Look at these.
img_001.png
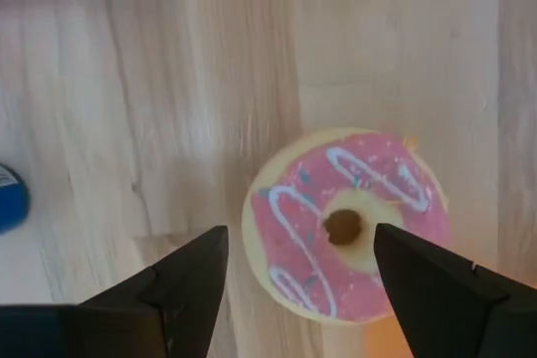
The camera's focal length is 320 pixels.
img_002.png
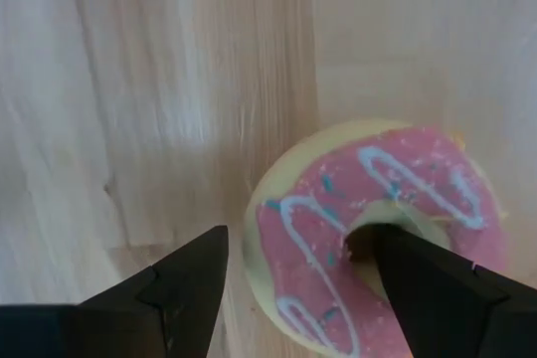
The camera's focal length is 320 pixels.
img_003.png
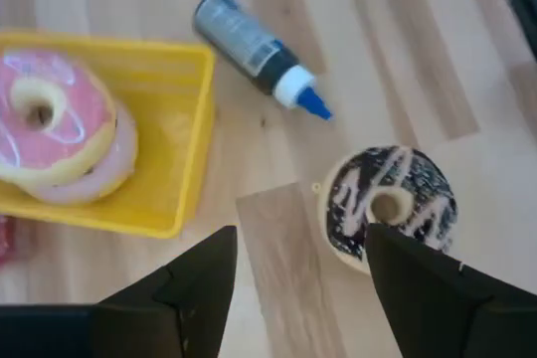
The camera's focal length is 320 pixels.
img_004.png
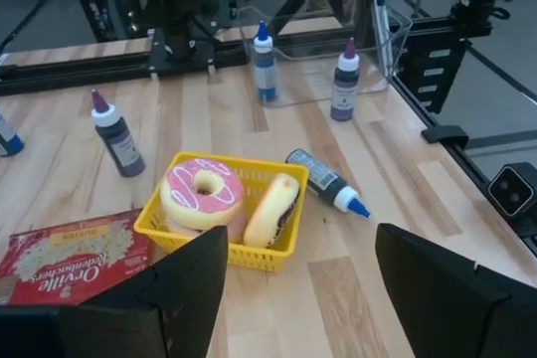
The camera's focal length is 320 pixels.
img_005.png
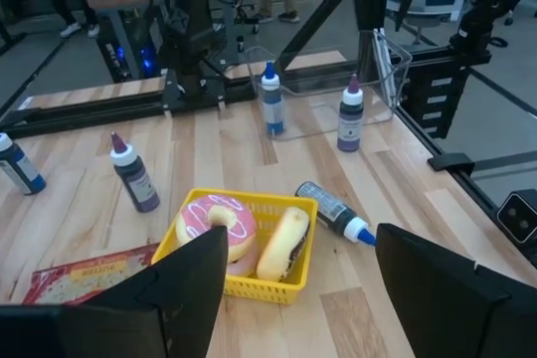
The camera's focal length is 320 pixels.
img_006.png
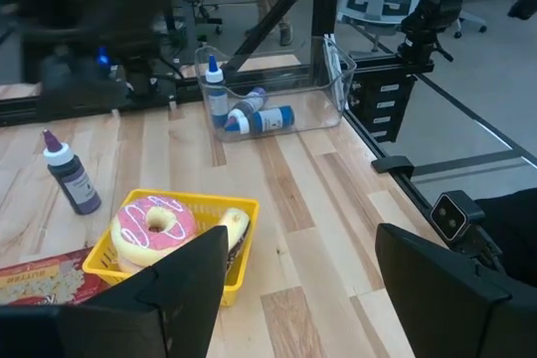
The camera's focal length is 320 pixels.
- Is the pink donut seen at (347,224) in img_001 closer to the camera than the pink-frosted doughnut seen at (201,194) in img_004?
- Yes
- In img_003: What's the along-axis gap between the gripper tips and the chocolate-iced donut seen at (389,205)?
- Around 8.5 cm
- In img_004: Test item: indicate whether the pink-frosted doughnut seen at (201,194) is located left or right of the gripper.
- Left
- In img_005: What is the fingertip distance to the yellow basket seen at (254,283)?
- Around 20.3 cm
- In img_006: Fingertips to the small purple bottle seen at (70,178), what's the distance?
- Around 38.3 cm
